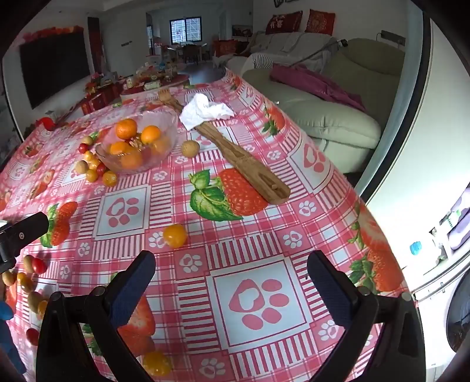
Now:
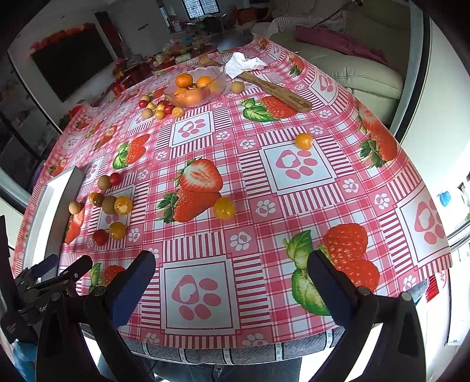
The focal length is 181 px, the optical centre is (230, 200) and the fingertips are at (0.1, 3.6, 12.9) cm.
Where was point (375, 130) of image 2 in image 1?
[376, 250]
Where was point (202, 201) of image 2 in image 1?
[130, 343]
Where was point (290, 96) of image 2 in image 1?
[261, 174]
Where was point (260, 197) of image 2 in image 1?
[205, 354]
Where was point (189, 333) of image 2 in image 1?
out of view
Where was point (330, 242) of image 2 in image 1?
out of view
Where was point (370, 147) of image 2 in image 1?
[364, 269]
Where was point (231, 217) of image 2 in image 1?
[167, 374]
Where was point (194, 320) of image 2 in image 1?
out of view
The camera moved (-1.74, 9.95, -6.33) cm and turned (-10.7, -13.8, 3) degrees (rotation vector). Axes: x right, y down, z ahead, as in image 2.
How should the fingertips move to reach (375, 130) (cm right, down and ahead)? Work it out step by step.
In image 1: (376, 250)
Lens distortion: too large to triangulate
Depth ≈ 14.9 cm
Right of the camera ≈ 17.0 cm
Down from the camera ≈ -8.3 cm
From the fingertips = (right, down, depth) - fingertips = (17.0, -8.3, 14.9) - (0.1, 3.6, 12.9) = (16.9, -11.9, 2.0) cm
If I closed now, would that point be between the fingertips? no
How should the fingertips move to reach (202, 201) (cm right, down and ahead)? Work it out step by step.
In image 1: (130, 343)
Lens distortion: too large to triangulate
Depth ≈ 19.6 cm
Right of the camera = (x - centre x) * depth / focal length = (202 - 230) * 19.6 / 181 = -3.0 cm
Down from the camera = (y - centre y) * depth / focal length = (201 - 200) * 19.6 / 181 = 0.1 cm
From the fingertips = (right, down, depth) - fingertips = (-3.0, 0.1, 19.6) - (0.1, 3.6, 12.9) = (-3.1, -3.5, 6.7) cm
If I closed now, would that point be between the fingertips? no
